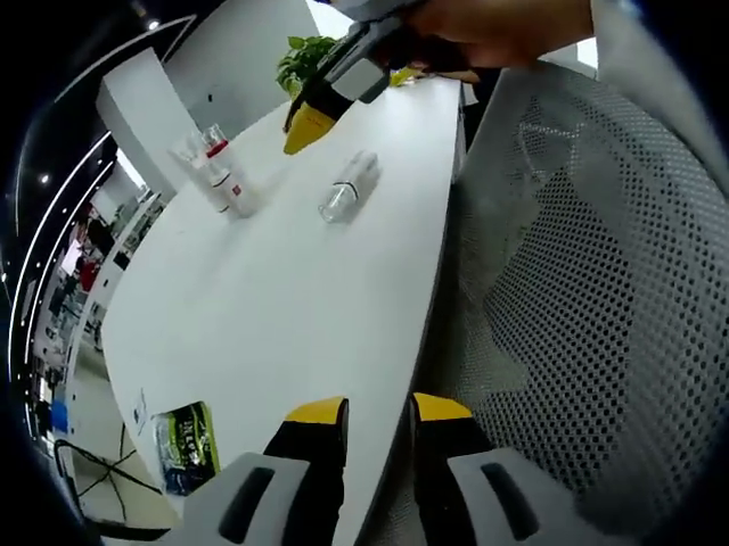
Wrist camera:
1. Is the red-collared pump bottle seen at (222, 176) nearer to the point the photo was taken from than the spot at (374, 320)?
No.
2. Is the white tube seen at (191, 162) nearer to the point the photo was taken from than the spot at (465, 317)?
No.
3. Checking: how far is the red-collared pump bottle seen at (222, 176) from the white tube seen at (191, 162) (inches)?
2.4 in.
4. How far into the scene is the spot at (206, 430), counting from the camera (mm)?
167 mm.
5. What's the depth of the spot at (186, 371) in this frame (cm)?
21.5 cm.
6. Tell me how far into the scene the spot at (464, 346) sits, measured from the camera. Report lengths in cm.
16.4 cm.
